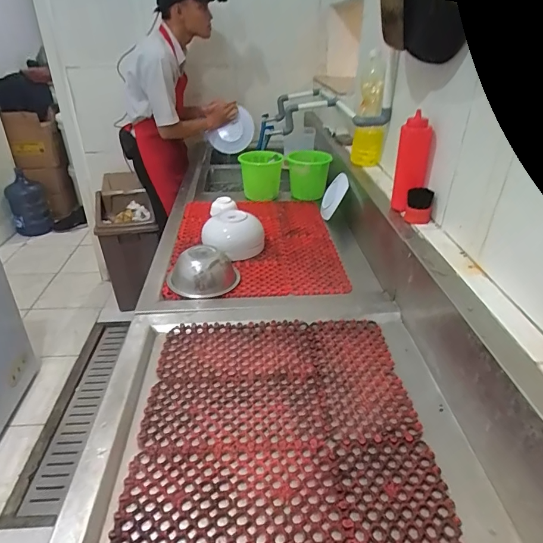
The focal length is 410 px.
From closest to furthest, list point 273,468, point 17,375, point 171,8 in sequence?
point 273,468 < point 171,8 < point 17,375

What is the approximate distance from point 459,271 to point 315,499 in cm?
44.4

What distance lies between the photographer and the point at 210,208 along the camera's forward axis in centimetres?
135.8

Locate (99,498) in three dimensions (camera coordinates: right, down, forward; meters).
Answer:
(-0.224, 0.294, 0.535)

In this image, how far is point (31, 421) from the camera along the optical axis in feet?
5.951

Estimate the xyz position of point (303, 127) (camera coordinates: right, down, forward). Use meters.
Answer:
(0.154, -0.700, 2.000)

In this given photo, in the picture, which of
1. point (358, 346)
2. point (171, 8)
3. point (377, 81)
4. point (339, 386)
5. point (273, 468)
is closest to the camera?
point (273, 468)

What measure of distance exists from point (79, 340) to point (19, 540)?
1.127 m

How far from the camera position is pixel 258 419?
0.652 metres

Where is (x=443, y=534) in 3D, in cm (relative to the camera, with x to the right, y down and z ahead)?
(20.9, 32.0, 50.1)

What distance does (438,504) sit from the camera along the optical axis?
0.534 metres

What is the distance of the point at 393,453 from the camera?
59.7cm

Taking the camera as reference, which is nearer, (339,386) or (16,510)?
(339,386)

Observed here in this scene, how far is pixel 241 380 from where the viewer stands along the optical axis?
722mm

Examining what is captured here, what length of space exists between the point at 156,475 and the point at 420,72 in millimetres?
1082

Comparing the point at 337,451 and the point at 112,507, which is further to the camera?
the point at 337,451

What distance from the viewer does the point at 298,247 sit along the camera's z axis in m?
1.169

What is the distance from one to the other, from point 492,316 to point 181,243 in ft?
2.775

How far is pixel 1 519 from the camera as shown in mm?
1425

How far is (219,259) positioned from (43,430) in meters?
1.356

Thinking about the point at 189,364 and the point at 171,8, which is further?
the point at 171,8

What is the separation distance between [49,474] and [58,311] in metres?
1.294

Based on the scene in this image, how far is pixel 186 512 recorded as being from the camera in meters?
0.524
